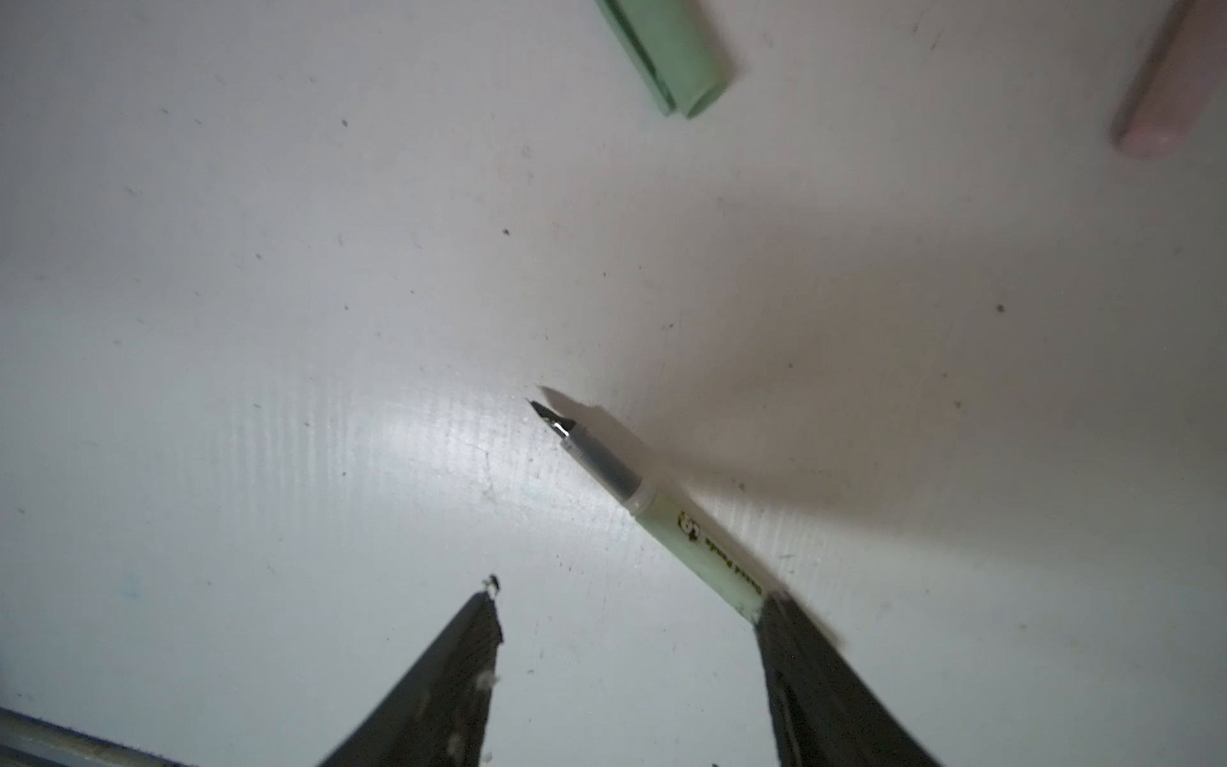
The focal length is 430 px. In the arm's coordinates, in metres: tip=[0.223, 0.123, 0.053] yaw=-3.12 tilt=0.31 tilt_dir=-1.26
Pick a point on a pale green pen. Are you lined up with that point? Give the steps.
Pale green pen: at (671, 525)
Where the gripper would land: (634, 526)
Error right in the picture ≈ 0.011 m
Error up in the picture ≈ 0.001 m
Picture right, in the arm's axes = (cos(yaw), sin(yaw)) = (cos(-3.12), sin(-3.12)) = (-1.000, -0.022)
Picture up, in the arm's axes = (-sin(yaw), cos(yaw)) = (0.022, -1.000)
Move = error right · picture right + error up · picture up = 0.011 · (-1.000, -0.022) + 0.001 · (0.022, -1.000) = (-0.011, -0.001) m
Goal = tip + move = (0.223, 0.123) + (-0.011, -0.001) = (0.212, 0.122) m
Length of the move = √((-0.011)² + (-0.001)²) = 0.011 m
Lined up (within 0.02 m)? 0.011 < 0.02, so yes
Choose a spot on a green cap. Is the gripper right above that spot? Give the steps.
Green cap: at (671, 52)
Where the gripper would land: (634, 526)
Error right in the picture ≈ 0.009 m
Error up in the picture ≈ 0.119 m
Picture right, in the arm's axes = (cos(yaw), sin(yaw)) = (cos(-3.12), sin(-3.12)) = (-1.000, -0.022)
Picture up, in the arm's axes = (-sin(yaw), cos(yaw)) = (0.022, -1.000)
Move = error right · picture right + error up · picture up = 0.009 · (-1.000, -0.022) + 0.119 · (0.022, -1.000) = (-0.006, -0.119) m
Goal = tip + move = (0.223, 0.123) + (-0.006, -0.119) = (0.217, 0.004) m
Length of the move = √((-0.006)² + (-0.119)²) = 0.119 m
Lined up (within 0.02 m)? 0.119 ≥ 0.02, so no
